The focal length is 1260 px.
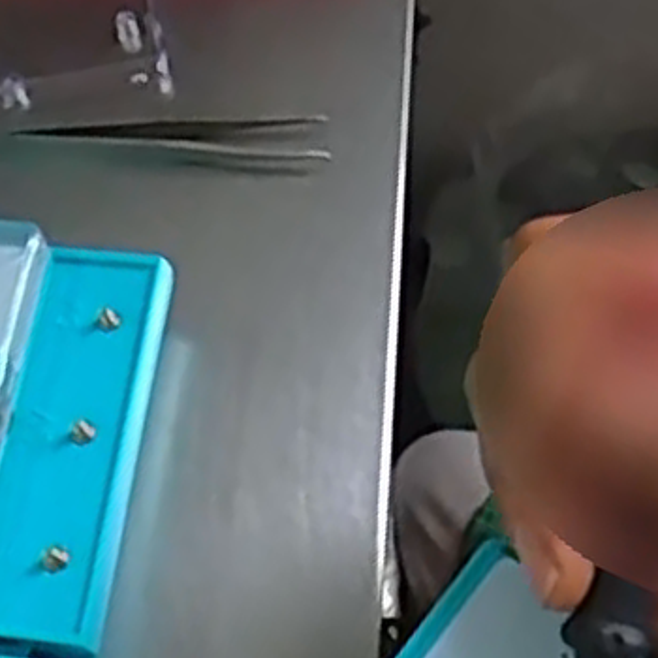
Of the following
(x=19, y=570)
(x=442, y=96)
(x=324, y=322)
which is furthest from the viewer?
(x=442, y=96)

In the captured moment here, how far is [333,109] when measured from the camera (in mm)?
375

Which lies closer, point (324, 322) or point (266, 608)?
point (266, 608)

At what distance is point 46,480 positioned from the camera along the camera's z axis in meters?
0.297

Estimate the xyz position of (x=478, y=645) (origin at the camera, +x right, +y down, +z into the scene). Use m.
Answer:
(0.027, 0.058, 0.240)

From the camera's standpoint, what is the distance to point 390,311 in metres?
0.352

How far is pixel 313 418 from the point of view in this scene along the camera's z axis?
33.9 centimetres

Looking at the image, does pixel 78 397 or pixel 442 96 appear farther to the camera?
pixel 442 96

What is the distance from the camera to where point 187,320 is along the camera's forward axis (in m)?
0.354

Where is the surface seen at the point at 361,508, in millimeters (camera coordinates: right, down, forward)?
(8, 45, 324)

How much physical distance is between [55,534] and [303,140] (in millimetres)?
142

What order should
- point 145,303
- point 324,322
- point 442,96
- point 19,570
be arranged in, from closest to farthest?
1. point 19,570
2. point 145,303
3. point 324,322
4. point 442,96

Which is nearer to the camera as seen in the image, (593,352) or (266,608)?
(593,352)

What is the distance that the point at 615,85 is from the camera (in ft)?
2.966

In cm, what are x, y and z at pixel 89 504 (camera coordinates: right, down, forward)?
(-5.6, 4.1, 29.6)

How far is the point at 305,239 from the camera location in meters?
0.364

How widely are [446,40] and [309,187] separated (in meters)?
0.559

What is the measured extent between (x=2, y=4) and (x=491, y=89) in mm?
513

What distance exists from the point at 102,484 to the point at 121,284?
0.171 feet

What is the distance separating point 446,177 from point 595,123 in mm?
119

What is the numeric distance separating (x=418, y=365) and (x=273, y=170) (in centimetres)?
66.7

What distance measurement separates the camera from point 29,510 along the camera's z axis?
0.294 meters

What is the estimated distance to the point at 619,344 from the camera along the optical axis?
0.750 feet
